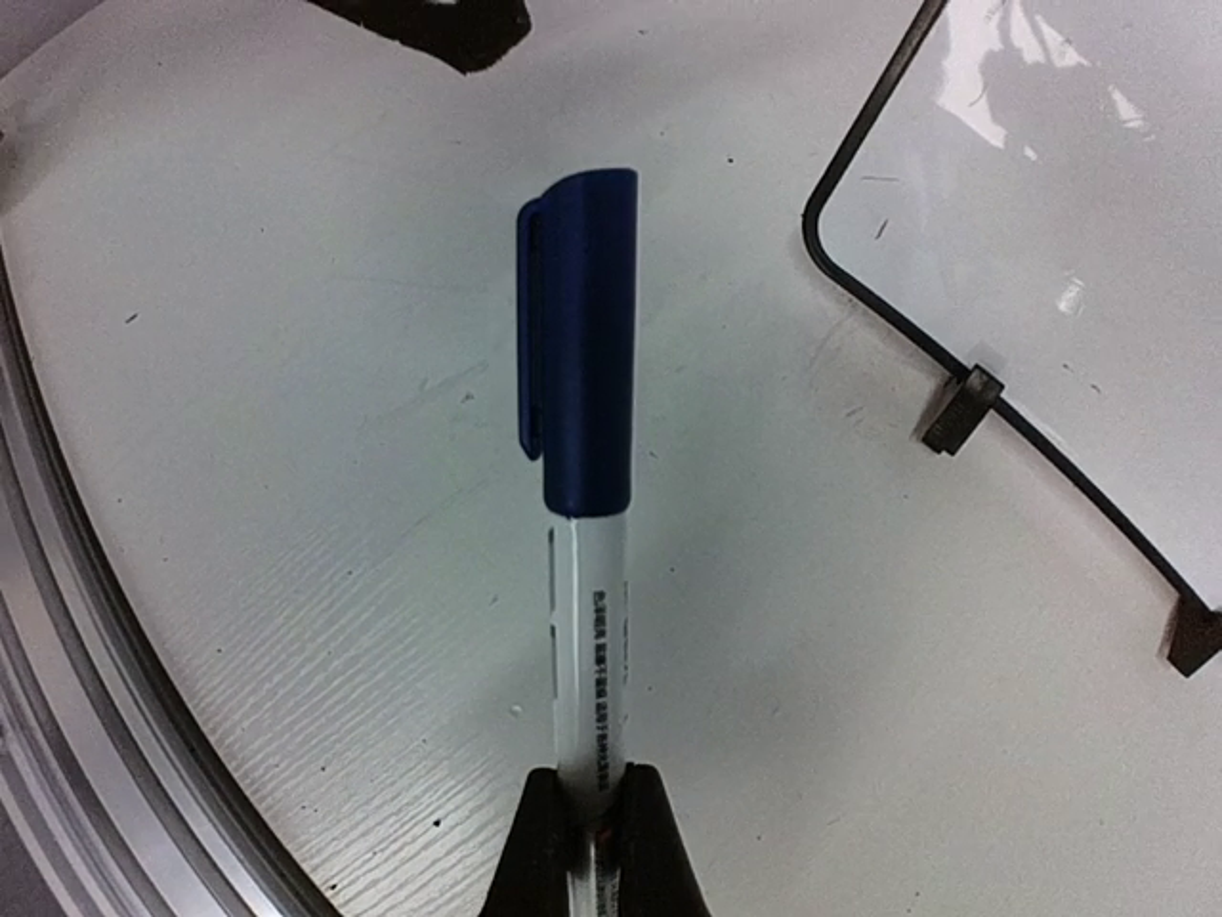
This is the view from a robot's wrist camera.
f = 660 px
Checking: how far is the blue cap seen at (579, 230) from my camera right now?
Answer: 7.3 centimetres
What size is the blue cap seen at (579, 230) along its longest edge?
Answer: 4.1 centimetres
